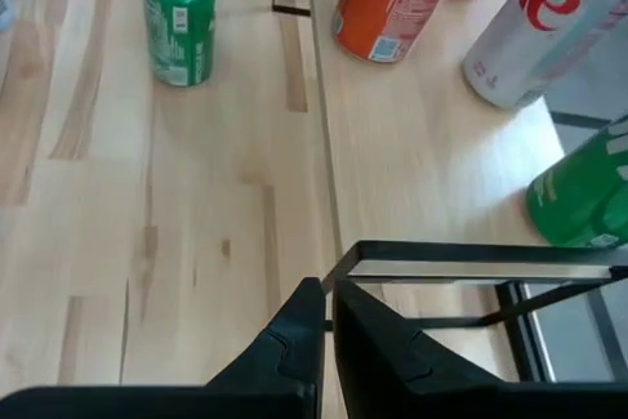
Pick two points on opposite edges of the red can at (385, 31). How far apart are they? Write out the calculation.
Real size ≈ 6.1 cm
Edge pixels: (334, 31), (421, 31)
Size in pixels = 421 - 334 = 87 px
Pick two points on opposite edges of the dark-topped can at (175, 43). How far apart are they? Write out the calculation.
Real size ≈ 6.0 cm
Edge pixels: (148, 43), (213, 43)
Size in pixels = 213 - 148 = 65 px
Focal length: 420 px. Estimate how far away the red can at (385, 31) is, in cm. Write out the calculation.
Distance from the camera = focal length · real size / size in pixels = 420 · 6.1 / 87 = 29.4 cm
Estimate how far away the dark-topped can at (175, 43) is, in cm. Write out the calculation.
Distance from the camera = focal length · real size / size in pixels = 420 · 6.0 / 65 = 38.8 cm
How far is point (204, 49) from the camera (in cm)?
40.3
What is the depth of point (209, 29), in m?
0.389
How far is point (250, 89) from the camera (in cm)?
46.7
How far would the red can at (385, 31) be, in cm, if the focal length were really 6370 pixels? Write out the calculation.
Distance from the camera = focal length · real size / size in pixels = 6370 · 6.1 / 87 = 446.6 cm
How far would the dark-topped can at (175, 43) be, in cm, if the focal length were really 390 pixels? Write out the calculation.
Distance from the camera = focal length · real size / size in pixels = 390 · 6.0 / 65 = 36.0 cm
